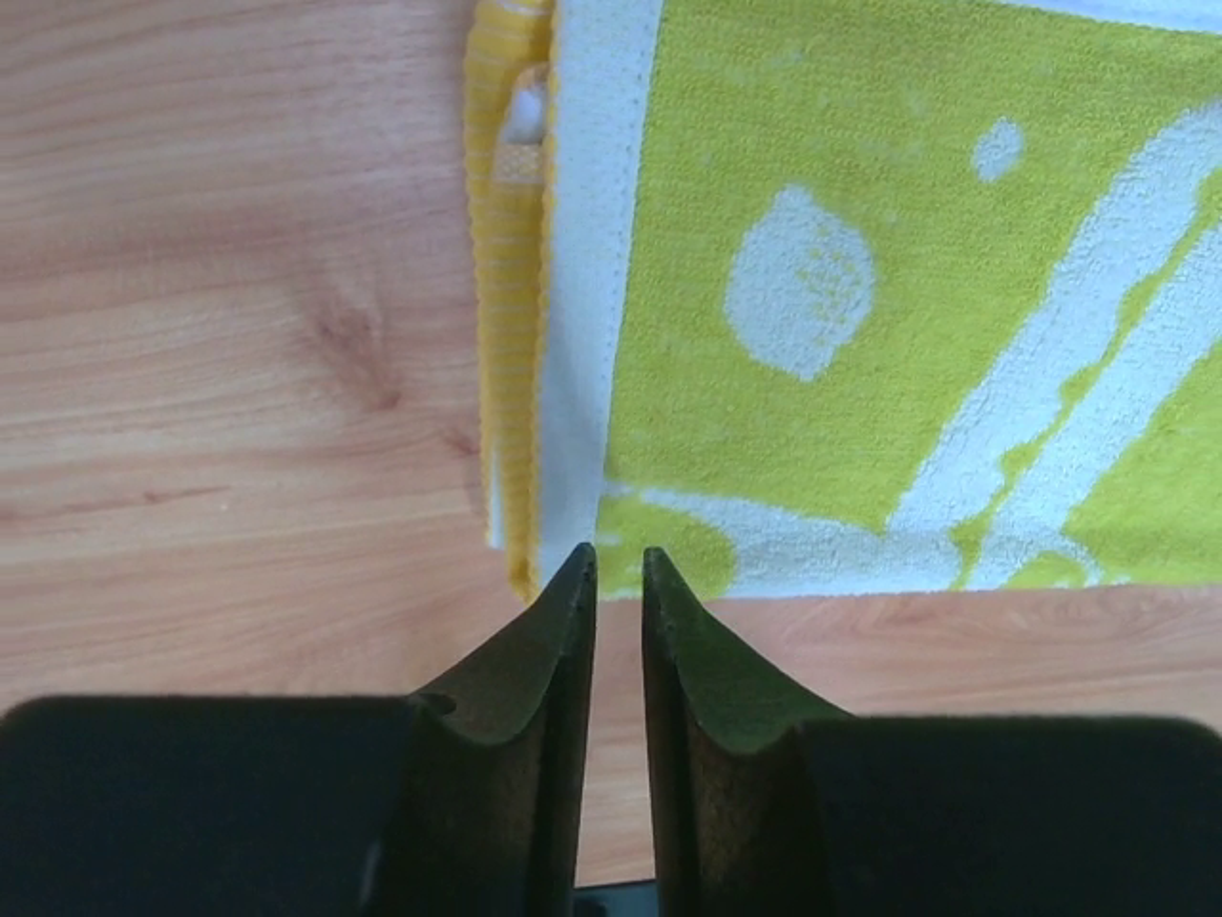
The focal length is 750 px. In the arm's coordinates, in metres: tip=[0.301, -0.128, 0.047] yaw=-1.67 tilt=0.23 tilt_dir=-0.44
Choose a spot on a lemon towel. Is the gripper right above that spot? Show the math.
Lemon towel: at (850, 310)
Spot straight below the gripper: (612, 501)
Error right in the picture ≈ 0.048 m
Error up in the picture ≈ 0.041 m
Picture right, in the arm's axes = (cos(yaw), sin(yaw)) = (cos(-1.67), sin(-1.67)) = (-0.099, -0.995)
Picture up, in the arm's axes = (-sin(yaw), cos(yaw)) = (0.995, -0.099)
Move = error right × picture right + error up × picture up = 0.048 × (-0.099, -0.995) + 0.041 × (0.995, -0.099) = (0.036, -0.052) m
Goal = tip + move = (0.301, -0.128) + (0.036, -0.052) = (0.337, -0.180) m
Distance to move = √(0.036² + (-0.052)²) = 0.063 m
Lined up (within 0.02 m)? 0.063 ≥ 0.02, so no
